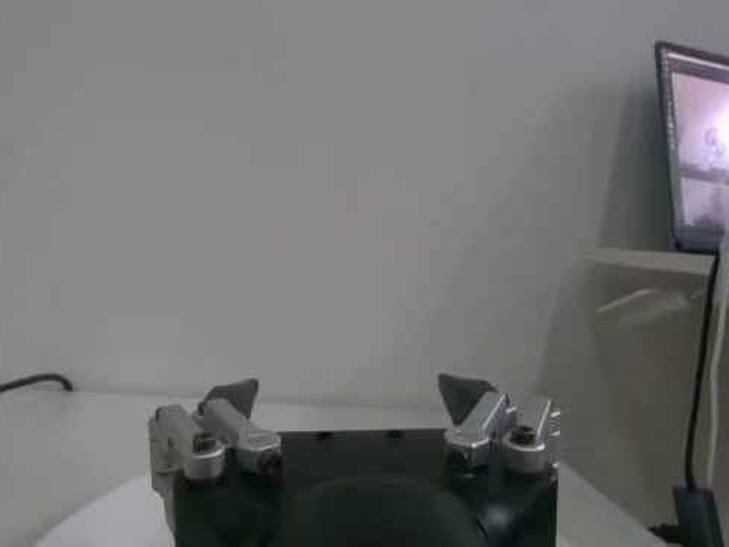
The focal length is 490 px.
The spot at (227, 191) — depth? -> 53.6 cm
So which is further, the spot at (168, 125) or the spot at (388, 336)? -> The spot at (388, 336)
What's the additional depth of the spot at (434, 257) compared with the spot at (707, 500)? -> 19.4 cm
